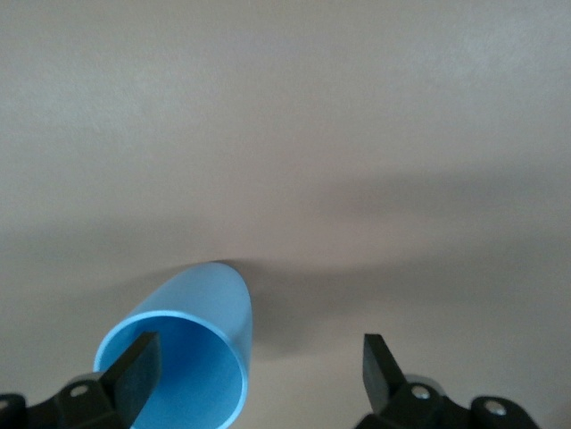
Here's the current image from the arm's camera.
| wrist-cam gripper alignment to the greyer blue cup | 3.3 cm left / 1.1 cm up |
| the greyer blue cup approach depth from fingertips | 0.9 cm |
